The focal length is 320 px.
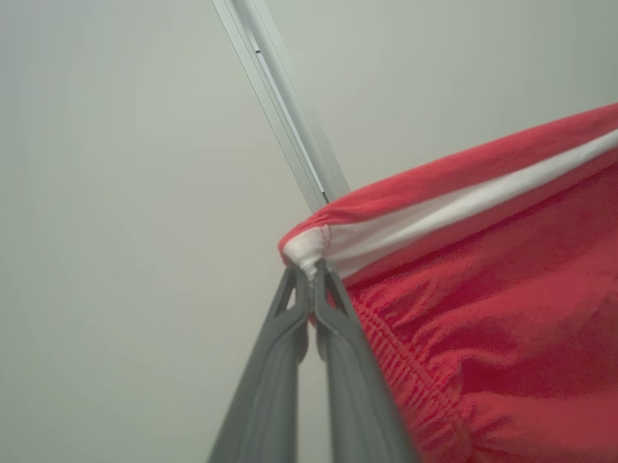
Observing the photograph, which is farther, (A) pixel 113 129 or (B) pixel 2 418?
(A) pixel 113 129

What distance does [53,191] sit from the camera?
39.5 centimetres

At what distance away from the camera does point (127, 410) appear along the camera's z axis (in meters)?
0.351

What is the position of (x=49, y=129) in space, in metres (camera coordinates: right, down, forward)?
(-0.333, -0.131, 0.399)

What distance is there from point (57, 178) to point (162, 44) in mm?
233

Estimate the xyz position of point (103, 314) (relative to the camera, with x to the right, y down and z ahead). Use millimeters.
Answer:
(-235, 96, 366)

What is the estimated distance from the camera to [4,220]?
0.378m

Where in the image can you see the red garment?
(523, 289)

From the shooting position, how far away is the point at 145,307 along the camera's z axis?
37.8 centimetres

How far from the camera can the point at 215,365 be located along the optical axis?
1.278ft

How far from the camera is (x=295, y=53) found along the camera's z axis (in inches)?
19.51

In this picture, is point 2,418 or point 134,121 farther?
point 134,121

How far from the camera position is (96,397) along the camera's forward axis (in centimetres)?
34.2

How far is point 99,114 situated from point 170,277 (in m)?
0.238

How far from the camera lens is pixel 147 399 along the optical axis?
0.359 metres

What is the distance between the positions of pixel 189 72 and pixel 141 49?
0.228ft
